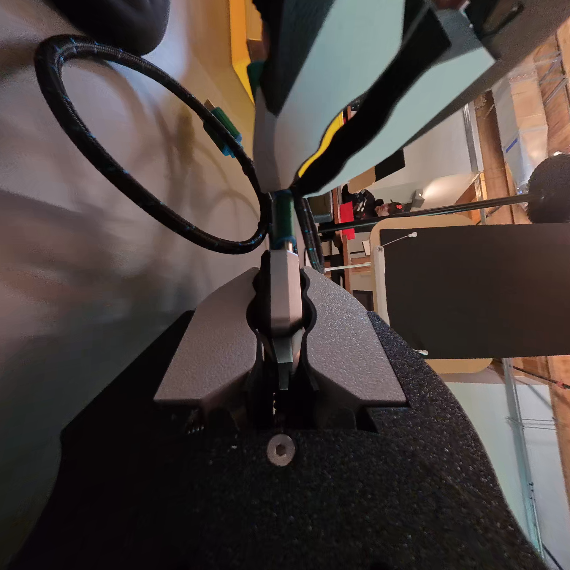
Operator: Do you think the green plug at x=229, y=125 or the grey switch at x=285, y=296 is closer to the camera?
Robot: It's the grey switch.
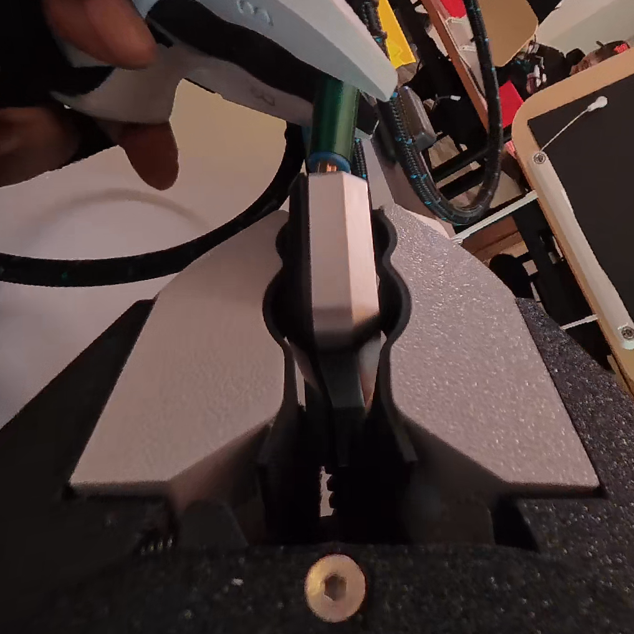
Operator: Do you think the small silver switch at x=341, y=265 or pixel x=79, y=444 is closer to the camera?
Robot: It's pixel x=79, y=444.
